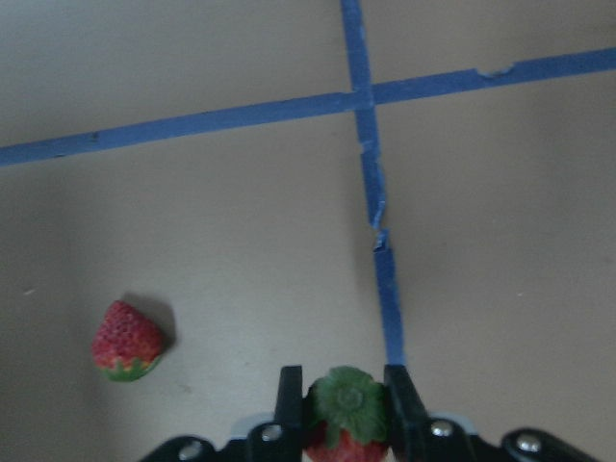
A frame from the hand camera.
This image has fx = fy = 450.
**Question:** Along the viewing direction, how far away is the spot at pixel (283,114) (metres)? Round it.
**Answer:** 0.22 m

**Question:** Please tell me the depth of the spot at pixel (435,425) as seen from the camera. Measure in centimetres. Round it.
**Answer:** 11 cm

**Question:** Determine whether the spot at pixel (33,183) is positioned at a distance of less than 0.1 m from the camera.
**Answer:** No

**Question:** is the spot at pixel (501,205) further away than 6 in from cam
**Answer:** Yes

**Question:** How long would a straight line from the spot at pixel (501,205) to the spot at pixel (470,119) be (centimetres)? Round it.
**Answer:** 4 cm

